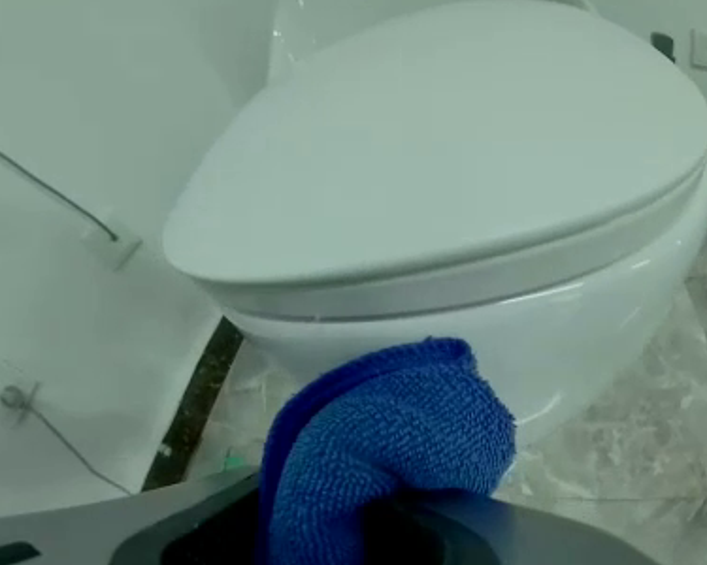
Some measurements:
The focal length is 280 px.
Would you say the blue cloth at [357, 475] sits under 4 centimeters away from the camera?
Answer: No.
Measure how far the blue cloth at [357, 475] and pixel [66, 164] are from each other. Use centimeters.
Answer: About 69.3 centimeters apart.
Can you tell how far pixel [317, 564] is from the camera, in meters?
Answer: 0.052 meters or so.
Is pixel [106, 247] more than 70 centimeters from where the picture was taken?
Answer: No.
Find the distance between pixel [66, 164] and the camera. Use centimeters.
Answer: Depth: 37.9 centimeters.
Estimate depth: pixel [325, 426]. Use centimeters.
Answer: Somewhere near 7.5 centimeters.
